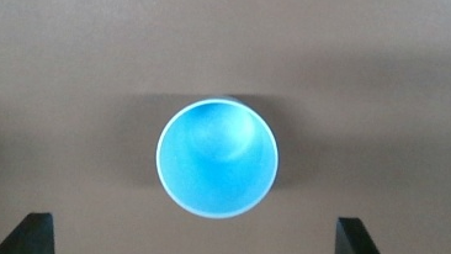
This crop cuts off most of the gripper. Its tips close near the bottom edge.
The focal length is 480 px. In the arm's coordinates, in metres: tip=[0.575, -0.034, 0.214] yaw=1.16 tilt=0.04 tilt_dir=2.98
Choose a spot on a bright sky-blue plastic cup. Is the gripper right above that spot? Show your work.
Bright sky-blue plastic cup: at (217, 160)
Going straight down, the gripper lands at: (216, 127)
Gap right in the image ≈ 0.001 m
Gap up in the image ≈ -0.027 m
Image right, in the arm's axes = (cos(yaw), sin(yaw)) = (cos(1.16), sin(1.16)) = (0.399, 0.917)
Image up, in the arm's axes = (-sin(yaw), cos(yaw)) = (-0.917, 0.399)
Move = gap right * image right + gap up * image up = 0.001 * (0.399, 0.917) + (-0.027) * (-0.917, 0.399) = (0.025, -0.010) m
Goal = tip + move = (0.575, -0.034) + (0.025, -0.010) = (0.600, -0.044) m
Distance to move = sqrt(0.025^2 + (-0.010)^2) = 0.027 m
Lined up (within 0.02 m)? 0.027 >= 0.02, so no
